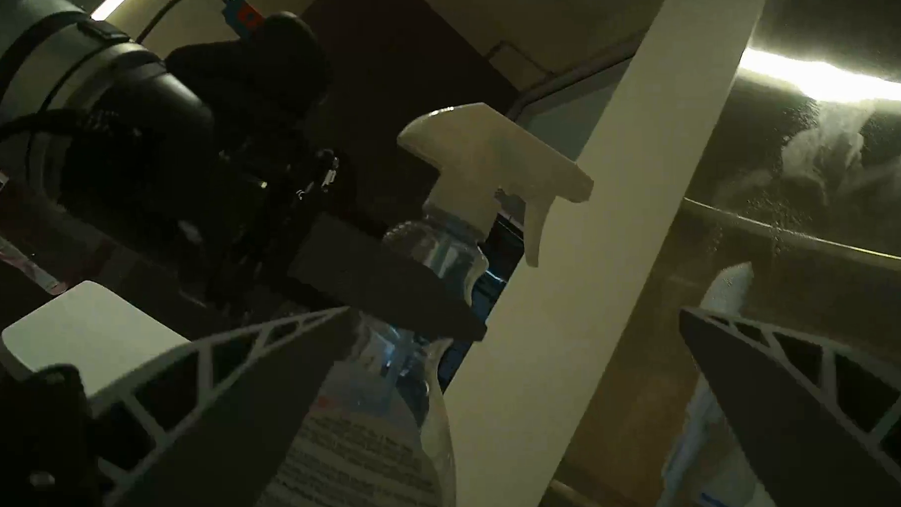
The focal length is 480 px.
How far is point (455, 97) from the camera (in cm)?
207.8
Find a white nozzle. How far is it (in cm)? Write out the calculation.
Location: (483, 155)
Edge pixels: (409, 124), (547, 212)
Apparent size = sqrt((547 - 409)^2 + (212 - 124)^2) = 164 px
Actual size: about 8.0 cm
Depth = focal length * actual size / apparent size = 480 * 8.0 / 164 = 23.4 cm
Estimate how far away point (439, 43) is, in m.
2.048
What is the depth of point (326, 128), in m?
1.777
